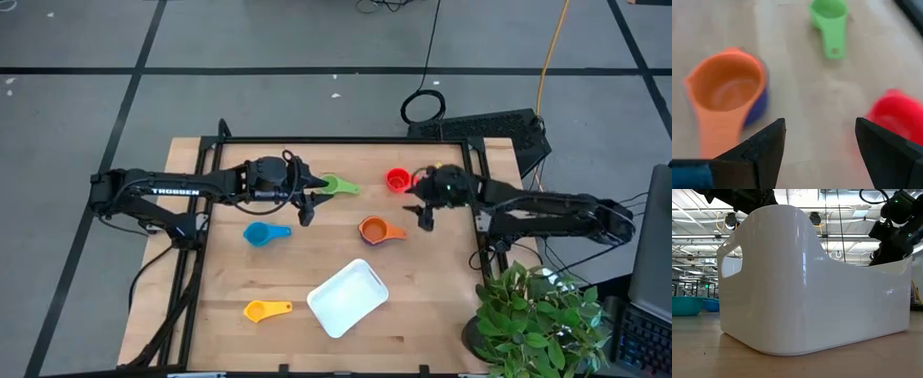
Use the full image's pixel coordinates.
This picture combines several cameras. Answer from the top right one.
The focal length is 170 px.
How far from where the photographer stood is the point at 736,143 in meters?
0.160

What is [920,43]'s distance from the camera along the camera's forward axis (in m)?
0.302

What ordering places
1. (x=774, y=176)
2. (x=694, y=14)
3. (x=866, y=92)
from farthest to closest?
(x=694, y=14), (x=866, y=92), (x=774, y=176)

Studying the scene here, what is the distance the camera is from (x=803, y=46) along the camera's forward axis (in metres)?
0.288

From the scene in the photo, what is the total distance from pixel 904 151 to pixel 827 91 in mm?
187

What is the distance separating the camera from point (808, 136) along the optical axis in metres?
0.213

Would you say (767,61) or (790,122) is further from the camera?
(767,61)

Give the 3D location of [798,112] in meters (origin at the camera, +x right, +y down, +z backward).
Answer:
(0.001, 0.024, -0.229)

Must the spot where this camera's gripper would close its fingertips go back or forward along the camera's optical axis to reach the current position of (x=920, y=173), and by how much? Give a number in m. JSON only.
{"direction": "back", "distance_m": 0.056}

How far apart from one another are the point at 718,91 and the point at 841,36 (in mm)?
198

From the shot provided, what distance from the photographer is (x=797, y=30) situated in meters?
0.308

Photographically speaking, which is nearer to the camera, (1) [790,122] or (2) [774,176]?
(2) [774,176]

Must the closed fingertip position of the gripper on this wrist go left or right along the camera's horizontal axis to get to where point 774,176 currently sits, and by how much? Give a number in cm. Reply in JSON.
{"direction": "left", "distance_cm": 2.6}

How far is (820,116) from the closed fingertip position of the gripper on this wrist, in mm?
120

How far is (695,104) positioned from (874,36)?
11.85 inches

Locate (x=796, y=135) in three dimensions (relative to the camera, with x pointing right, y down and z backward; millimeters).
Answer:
(-1, 52, -213)

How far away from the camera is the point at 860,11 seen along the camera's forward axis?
341 millimetres

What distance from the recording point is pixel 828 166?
0.196 metres

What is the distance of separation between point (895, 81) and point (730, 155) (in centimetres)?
27.0

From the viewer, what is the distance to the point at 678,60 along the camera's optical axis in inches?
10.39

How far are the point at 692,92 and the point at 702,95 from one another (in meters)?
0.017

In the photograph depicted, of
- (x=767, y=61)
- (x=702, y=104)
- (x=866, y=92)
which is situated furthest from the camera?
(x=767, y=61)

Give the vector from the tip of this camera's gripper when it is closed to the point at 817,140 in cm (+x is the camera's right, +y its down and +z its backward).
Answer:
(1.1, 3.8, -10.2)

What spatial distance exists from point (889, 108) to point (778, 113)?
14.1 centimetres

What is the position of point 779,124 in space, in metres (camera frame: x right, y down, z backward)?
(-0.010, 0.017, -0.093)

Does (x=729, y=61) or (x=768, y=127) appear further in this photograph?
(x=729, y=61)

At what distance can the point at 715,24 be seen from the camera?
0.306 metres
